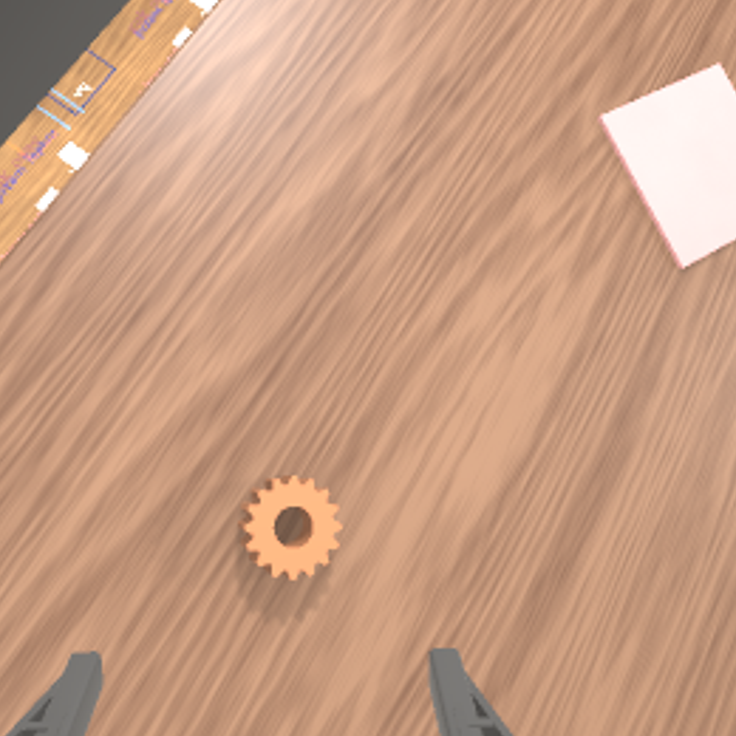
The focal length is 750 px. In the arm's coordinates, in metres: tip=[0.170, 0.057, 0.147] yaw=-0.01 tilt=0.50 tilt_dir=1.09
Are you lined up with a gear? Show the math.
Gear: pixel (304, 542)
Spot straight below the gripper: (203, 581)
Gap right in the picture: about 0.033 m
Gap up in the picture: about 0.013 m
Picture right, in the arm's axes = (cos(yaw), sin(yaw)) = (cos(-0.01), sin(-0.01)) = (1.000, -0.010)
Picture up, in the arm's axes = (-sin(yaw), cos(yaw)) = (0.010, 1.000)
Move = gap right * picture right + gap up * picture up = 0.033 * (1.000, -0.010) + 0.013 * (0.010, 1.000) = (0.033, 0.013) m
Goal = tip + move = (0.170, 0.057) + (0.033, 0.013) = (0.203, 0.070) m
Length of the move = sqrt(0.033^2 + 0.013^2) = 0.035 m
Lined up (within 0.02 m)? 0.035 >= 0.02, so no
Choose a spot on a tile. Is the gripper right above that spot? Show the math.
Tile: pixel (697, 165)
Spot straight below the gripper: (203, 581)
Gap right in the picture: about 0.226 m
Gap up in the picture: about 0.176 m
Picture right, in the arm's axes = (cos(yaw), sin(yaw)) = (cos(-0.01), sin(-0.01)) = (1.000, -0.010)
Picture up, in the arm's axes = (-sin(yaw), cos(yaw)) = (0.010, 1.000)
Move = gap right * picture right + gap up * picture up = 0.226 * (1.000, -0.010) + 0.176 * (0.010, 1.000) = (0.228, 0.174) m
Goal = tip + move = (0.170, 0.057) + (0.228, 0.174) = (0.398, 0.231) m
Length of the move = sqrt(0.228^2 + 0.174^2) = 0.287 m
Lined up (within 0.02 m)? 0.287 >= 0.02, so no
